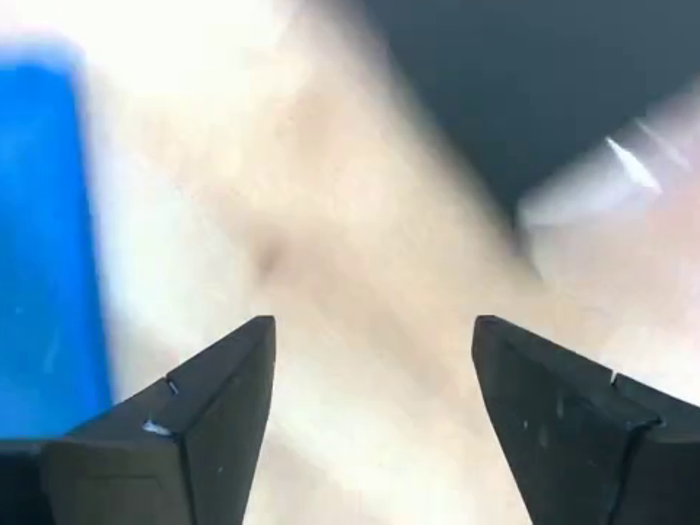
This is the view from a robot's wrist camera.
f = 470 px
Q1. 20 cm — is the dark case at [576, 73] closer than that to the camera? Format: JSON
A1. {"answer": true}

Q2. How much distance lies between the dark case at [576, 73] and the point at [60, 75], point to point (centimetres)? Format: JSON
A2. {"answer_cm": 15.1}

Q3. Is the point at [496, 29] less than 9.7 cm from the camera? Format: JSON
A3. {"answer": false}

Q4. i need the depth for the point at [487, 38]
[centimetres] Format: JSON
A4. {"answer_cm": 12.4}

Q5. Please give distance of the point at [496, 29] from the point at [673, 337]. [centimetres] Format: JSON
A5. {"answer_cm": 9.6}

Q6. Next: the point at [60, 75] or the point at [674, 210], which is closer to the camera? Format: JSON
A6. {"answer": "point at [674, 210]"}

